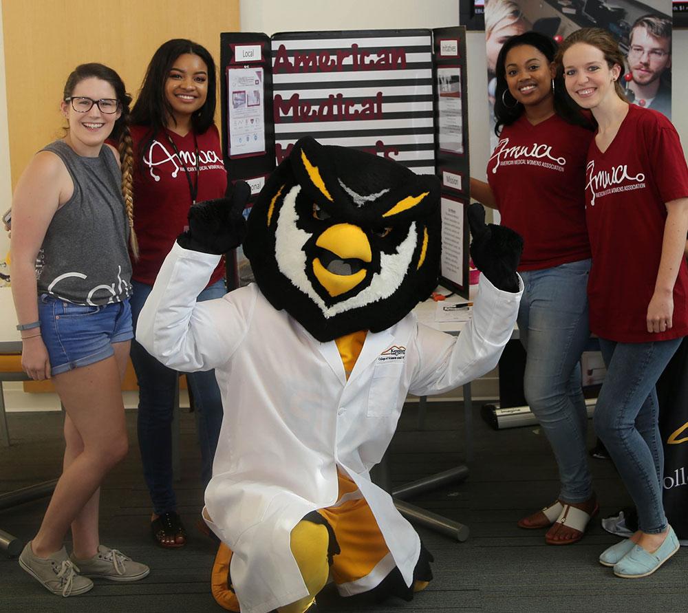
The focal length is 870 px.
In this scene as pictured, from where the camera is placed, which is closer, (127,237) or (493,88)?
(127,237)

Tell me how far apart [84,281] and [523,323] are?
4.10 feet

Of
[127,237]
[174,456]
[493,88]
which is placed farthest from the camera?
[493,88]

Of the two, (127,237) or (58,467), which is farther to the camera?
(58,467)

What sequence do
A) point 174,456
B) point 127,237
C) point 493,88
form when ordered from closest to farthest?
point 127,237 → point 174,456 → point 493,88

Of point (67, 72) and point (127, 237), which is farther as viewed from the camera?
point (67, 72)

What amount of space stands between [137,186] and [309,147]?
719 mm

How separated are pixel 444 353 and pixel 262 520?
59 cm

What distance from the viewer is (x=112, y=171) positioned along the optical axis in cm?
231

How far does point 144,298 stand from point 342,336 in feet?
2.52

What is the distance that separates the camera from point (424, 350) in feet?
6.97

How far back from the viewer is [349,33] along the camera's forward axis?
255 centimetres

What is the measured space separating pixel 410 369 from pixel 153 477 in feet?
3.34

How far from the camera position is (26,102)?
3.95 m

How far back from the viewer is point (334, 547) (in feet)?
6.44

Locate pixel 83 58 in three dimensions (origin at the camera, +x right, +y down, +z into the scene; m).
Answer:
(-1.16, -1.11, 3.91)

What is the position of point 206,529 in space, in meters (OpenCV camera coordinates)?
(-0.43, 0.69, 2.72)

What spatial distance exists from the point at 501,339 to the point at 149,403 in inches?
45.2

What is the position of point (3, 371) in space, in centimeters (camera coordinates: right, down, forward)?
(-125, 24, 321)

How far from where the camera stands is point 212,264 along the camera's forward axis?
6.27ft

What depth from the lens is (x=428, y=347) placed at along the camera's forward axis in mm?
2127

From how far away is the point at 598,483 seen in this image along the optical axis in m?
3.10

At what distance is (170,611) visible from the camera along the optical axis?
232cm
